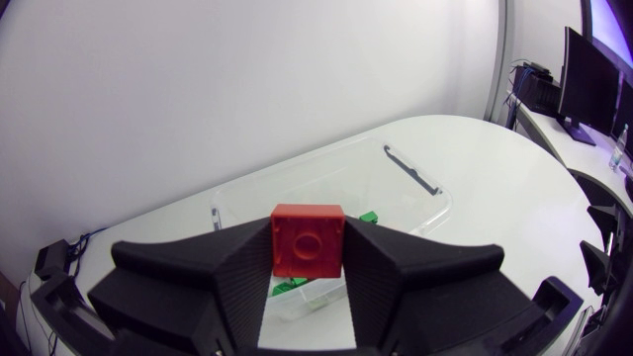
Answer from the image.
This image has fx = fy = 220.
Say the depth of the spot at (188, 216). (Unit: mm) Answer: 502 millimeters
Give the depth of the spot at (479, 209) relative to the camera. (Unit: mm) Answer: 401 millimeters
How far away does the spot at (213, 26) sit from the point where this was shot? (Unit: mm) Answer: 385 millimeters
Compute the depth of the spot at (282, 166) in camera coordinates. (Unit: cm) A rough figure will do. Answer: 62 centimeters
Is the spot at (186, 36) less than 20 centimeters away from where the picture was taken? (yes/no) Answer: no
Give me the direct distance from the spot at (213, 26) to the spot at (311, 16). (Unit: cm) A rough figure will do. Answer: 23 centimeters
